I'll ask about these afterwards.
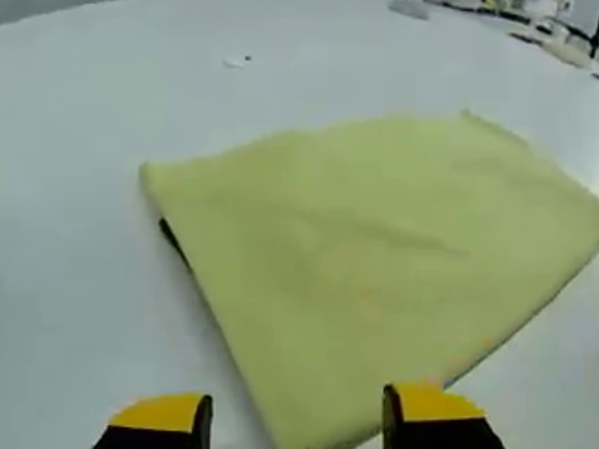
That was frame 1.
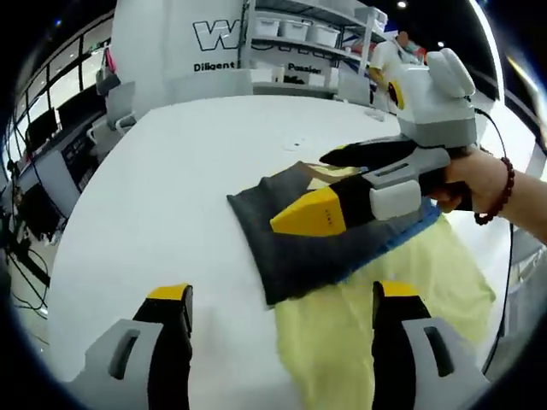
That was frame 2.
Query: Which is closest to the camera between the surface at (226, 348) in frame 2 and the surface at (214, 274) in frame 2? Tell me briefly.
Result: Should be the surface at (226, 348) in frame 2.
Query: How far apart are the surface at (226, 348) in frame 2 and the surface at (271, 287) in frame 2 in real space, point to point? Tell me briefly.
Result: Just about 7.0 cm.
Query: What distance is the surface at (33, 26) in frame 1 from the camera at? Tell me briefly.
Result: About 60.1 cm.
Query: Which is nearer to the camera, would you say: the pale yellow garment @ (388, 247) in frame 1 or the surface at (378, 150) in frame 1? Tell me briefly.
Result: The pale yellow garment @ (388, 247) in frame 1 sits closer.
